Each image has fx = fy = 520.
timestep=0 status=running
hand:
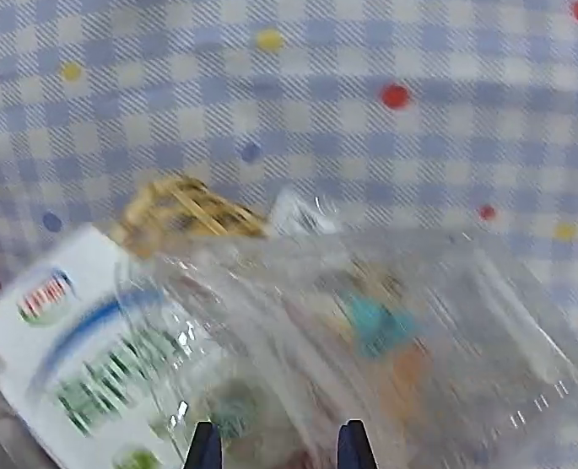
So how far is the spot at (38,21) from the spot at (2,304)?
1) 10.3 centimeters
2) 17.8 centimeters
2)
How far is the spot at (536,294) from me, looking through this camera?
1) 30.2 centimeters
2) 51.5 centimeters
1)
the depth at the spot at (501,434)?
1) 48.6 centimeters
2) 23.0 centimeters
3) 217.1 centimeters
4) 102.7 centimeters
2)
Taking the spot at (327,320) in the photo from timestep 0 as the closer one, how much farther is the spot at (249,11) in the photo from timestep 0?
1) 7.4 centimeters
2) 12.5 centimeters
1)
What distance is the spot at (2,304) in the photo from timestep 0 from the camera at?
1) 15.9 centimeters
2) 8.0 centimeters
1)
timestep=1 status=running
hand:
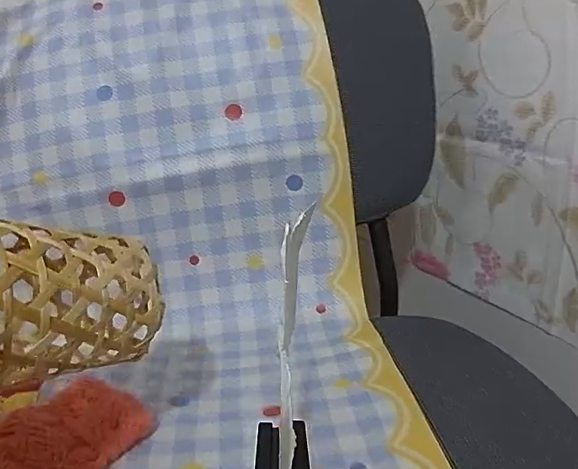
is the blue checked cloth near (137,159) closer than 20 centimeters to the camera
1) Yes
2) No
2)
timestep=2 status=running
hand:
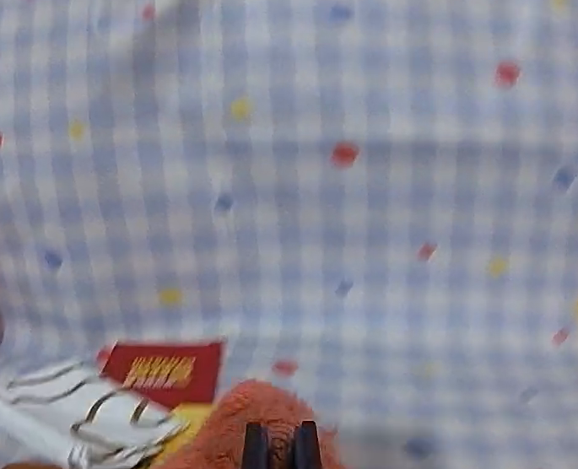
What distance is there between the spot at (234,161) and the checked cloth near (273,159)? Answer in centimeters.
2.6 centimeters
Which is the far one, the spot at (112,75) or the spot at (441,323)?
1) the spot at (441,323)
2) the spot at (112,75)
1)
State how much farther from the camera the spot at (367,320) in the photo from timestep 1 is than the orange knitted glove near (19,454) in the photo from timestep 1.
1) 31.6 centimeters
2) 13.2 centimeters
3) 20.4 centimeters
3)
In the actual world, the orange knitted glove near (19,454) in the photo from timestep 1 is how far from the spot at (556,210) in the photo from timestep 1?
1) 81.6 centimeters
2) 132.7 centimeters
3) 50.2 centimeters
3)
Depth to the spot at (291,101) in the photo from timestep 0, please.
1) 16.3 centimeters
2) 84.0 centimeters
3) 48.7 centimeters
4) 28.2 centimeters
4)
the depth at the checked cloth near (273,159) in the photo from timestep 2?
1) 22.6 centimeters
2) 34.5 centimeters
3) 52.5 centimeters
2)
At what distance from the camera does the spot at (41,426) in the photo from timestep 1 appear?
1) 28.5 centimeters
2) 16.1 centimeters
1)
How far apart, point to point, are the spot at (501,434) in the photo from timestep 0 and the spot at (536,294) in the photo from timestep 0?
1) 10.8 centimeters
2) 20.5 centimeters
1)
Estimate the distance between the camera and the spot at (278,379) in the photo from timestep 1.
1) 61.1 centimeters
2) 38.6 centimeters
2)
